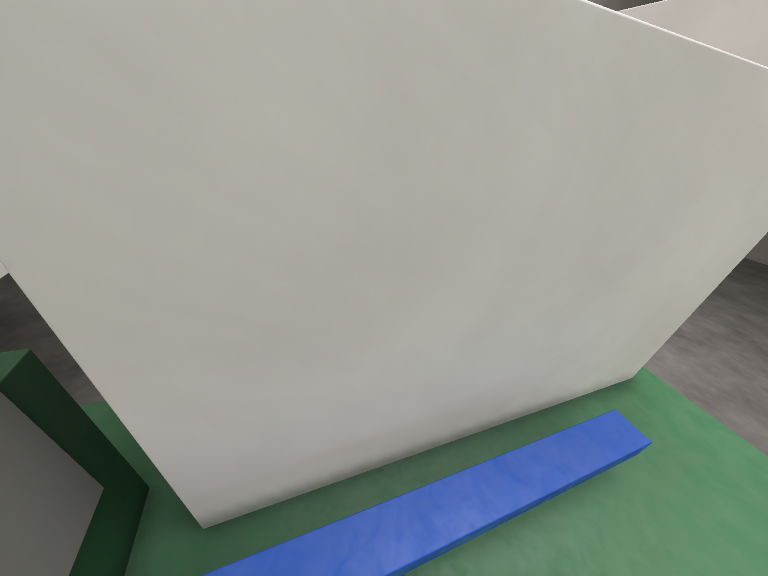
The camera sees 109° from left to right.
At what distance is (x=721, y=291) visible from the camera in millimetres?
3028

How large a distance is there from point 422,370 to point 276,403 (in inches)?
6.45

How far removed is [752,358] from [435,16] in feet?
11.431

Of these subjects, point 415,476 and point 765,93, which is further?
point 415,476

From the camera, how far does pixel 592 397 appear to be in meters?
0.601

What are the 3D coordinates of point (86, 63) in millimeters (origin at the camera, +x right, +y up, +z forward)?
(-124, 93, 113)

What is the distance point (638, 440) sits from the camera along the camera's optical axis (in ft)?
1.404

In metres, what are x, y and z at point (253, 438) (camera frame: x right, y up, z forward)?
(-0.138, -0.159, 0.287)

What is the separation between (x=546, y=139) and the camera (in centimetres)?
20.9

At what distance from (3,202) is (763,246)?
22.422 feet

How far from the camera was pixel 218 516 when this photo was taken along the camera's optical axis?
1.152 feet

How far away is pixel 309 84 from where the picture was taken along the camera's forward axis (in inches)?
5.58

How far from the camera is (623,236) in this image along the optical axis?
0.317 metres

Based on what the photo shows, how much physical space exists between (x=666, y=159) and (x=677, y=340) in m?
2.878

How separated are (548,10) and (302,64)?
150 mm

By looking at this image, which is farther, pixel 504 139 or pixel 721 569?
pixel 721 569

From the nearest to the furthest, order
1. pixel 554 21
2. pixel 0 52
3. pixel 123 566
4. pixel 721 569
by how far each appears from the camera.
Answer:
pixel 0 52 → pixel 554 21 → pixel 123 566 → pixel 721 569

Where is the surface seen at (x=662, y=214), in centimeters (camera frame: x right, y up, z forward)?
(32.7, 8.6, 31.9)

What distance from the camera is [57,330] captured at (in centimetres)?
16.5

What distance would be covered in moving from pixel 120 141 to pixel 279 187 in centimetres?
7.2

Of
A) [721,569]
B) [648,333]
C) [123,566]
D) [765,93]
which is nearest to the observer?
[765,93]

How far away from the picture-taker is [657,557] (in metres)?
0.381
